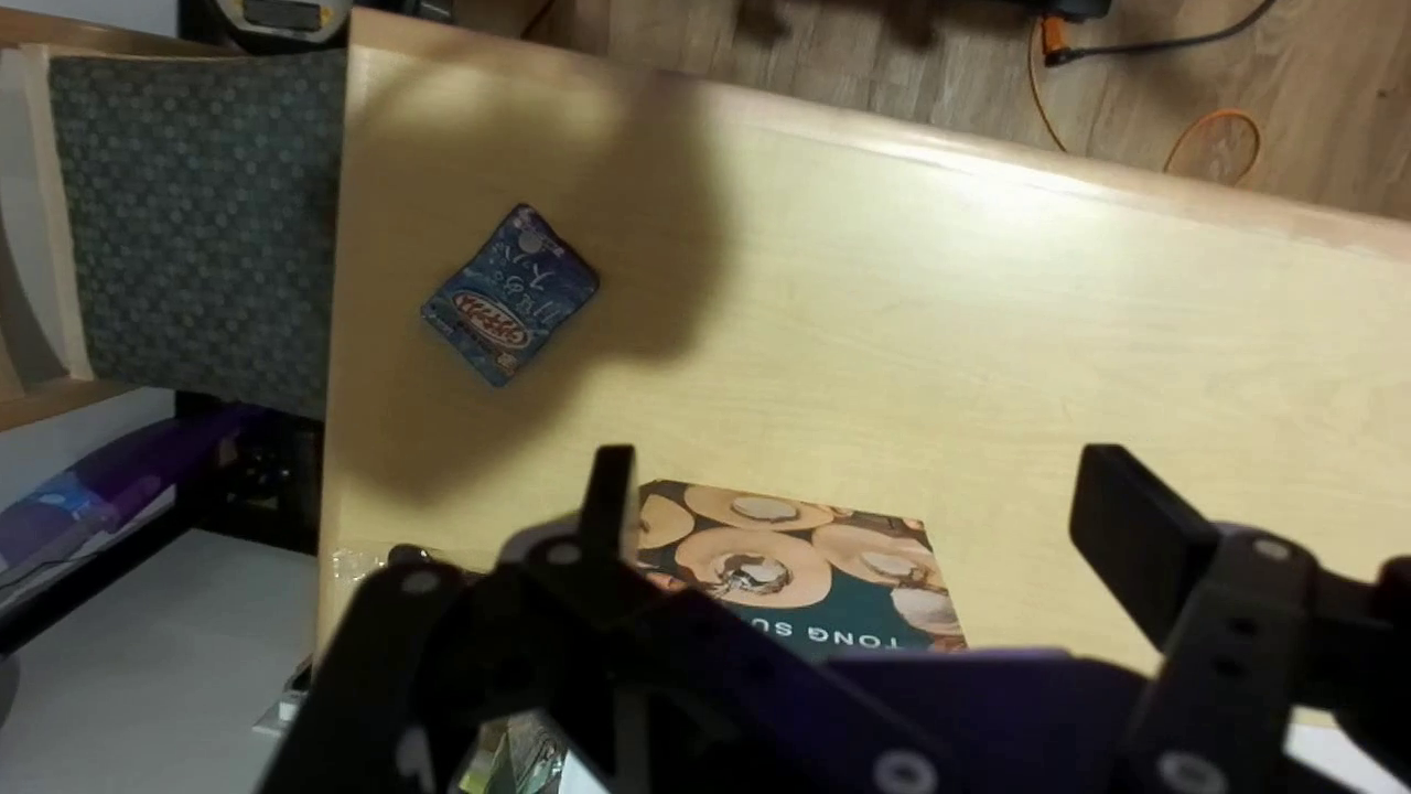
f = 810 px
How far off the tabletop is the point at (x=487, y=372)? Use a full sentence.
The point at (x=487, y=372) is 0.8 inches above the tabletop.
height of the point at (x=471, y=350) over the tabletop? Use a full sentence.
The point at (x=471, y=350) is 0.9 inches above the tabletop.
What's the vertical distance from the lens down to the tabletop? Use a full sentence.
The camera is 22.9 inches above the tabletop.
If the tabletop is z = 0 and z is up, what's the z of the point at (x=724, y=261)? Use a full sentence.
Measured up from the tabletop, the point at (x=724, y=261) is at 0.0 inches.
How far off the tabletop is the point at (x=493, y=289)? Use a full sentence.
The point at (x=493, y=289) is 0.8 inches above the tabletop.
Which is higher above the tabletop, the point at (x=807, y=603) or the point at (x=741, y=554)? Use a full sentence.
Of the point at (x=807, y=603) and the point at (x=741, y=554), the point at (x=807, y=603) is higher.
